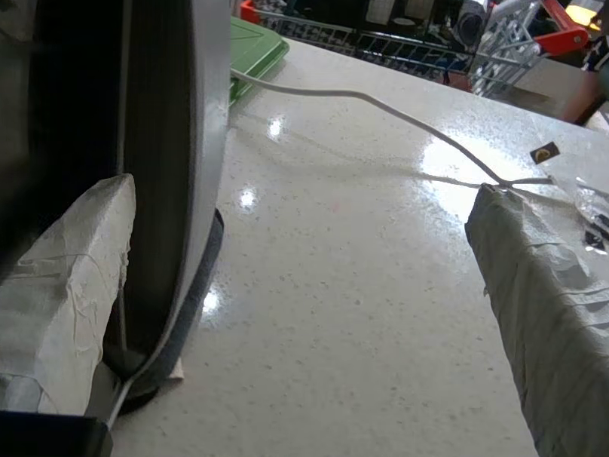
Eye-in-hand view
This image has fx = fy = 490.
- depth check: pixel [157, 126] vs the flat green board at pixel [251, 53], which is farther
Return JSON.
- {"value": "flat green board at pixel [251, 53]"}
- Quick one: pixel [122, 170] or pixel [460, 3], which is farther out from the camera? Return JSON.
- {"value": "pixel [460, 3]"}
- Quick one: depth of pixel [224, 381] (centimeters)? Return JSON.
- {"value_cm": 28.8}
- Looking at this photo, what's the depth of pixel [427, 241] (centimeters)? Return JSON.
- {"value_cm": 43.4}
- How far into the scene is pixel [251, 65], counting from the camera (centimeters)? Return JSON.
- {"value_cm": 55.2}
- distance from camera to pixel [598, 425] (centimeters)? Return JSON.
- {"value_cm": 7.9}
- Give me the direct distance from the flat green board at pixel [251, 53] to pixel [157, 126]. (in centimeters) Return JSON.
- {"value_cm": 49.1}
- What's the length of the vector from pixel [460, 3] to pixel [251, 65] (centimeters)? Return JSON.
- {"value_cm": 63.4}
